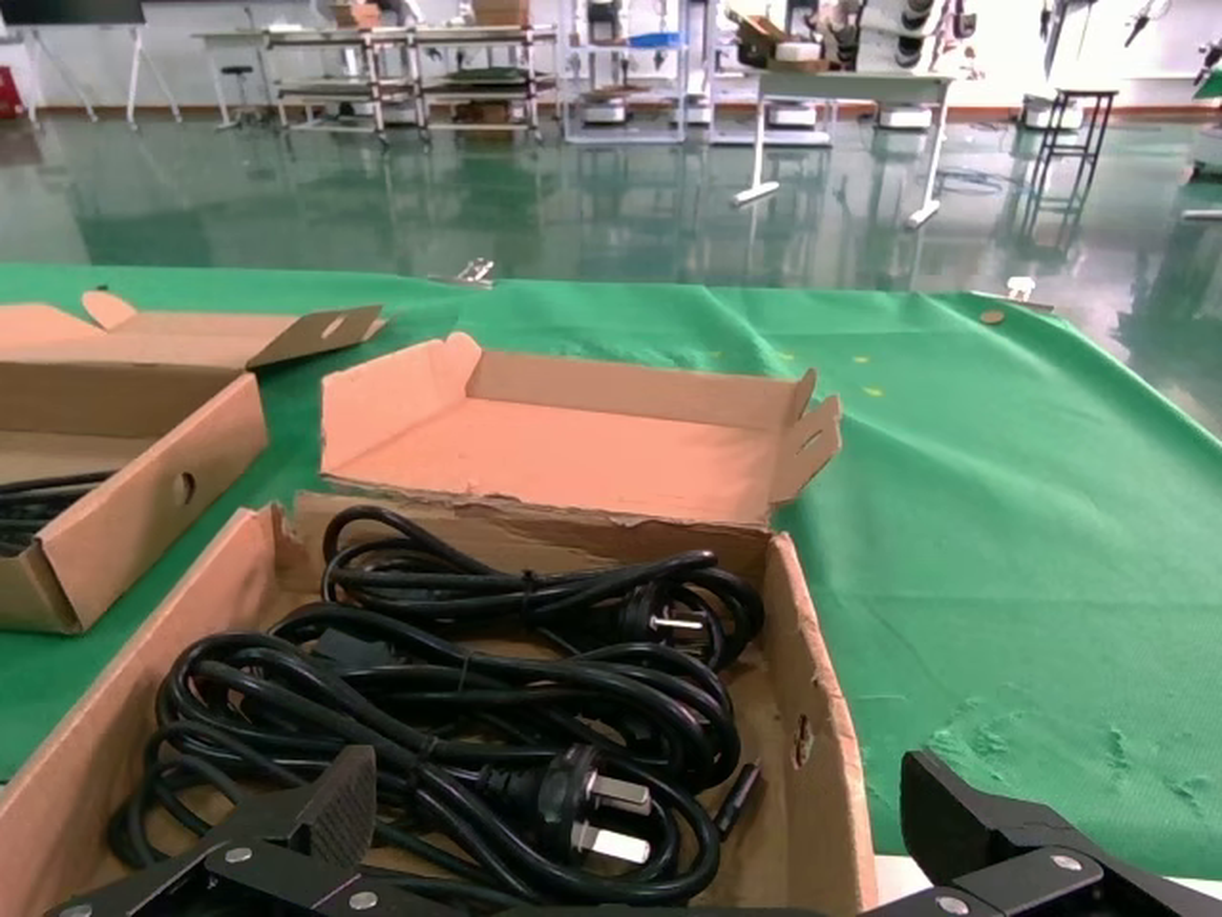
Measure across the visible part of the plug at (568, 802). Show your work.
Real size ≈ 5.3 cm
Opposite edges: (490, 799), (650, 807)
Apparent size = √((650 − 490)² + (807 − 799)²) = 160 px
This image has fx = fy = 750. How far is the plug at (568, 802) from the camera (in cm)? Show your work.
Depth = focal length × real size / apparent size = 750 × 5.3 / 160 = 24.8 cm
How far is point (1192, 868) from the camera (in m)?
0.244
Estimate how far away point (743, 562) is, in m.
0.325
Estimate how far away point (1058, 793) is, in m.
0.269
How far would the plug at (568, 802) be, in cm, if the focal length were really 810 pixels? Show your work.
Depth = focal length × real size / apparent size = 810 × 5.3 / 160 = 26.8 cm
